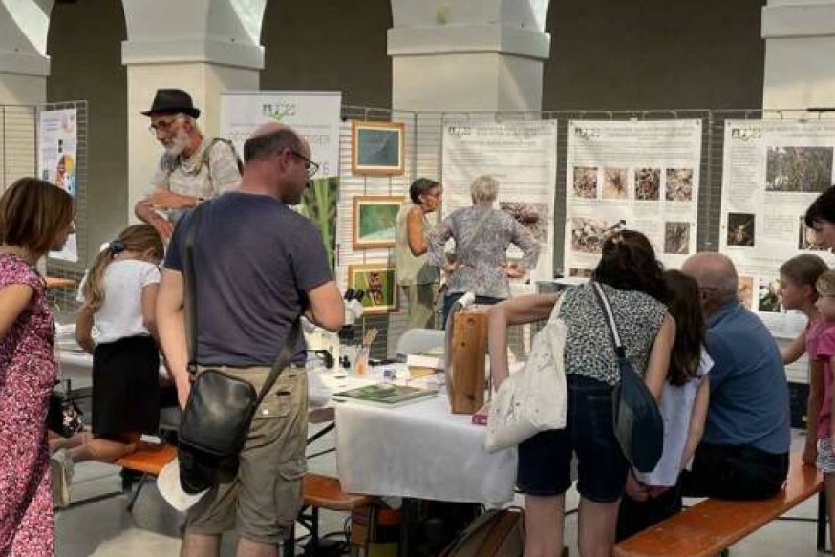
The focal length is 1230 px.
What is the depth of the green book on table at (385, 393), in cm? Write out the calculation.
Edge pixels: (334, 394), (436, 393)
True span: about 34.0 cm
Span in the image = sqrt((436 - 334)^2 + (394 - 393)^2) = 102 px
Distance = focal length * true span / span in the image = 1230 * 34.0 / 102 = 410.0 cm
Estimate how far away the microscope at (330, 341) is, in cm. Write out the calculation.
Edge pixels: (347, 290), (347, 368)
True span: about 31.1 cm
Span in the image = 368 - 290 = 78 px
Distance = focal length * true span / span in the image = 1230 * 31.1 / 78 = 490.4 cm
